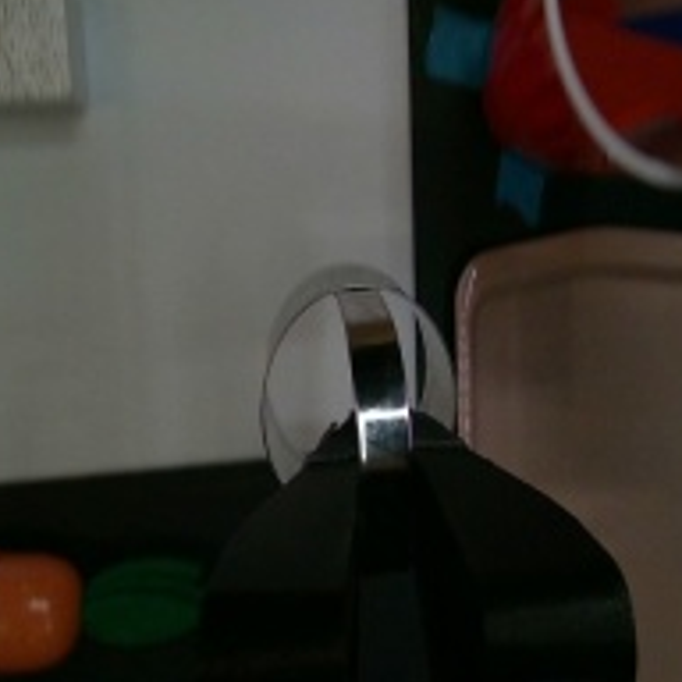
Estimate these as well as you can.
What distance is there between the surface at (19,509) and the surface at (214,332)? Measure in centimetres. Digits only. 10.6
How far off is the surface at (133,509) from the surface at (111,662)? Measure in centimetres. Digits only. 5.6
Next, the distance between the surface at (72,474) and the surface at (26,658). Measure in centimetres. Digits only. 6.0
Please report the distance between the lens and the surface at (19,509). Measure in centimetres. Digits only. 25.3
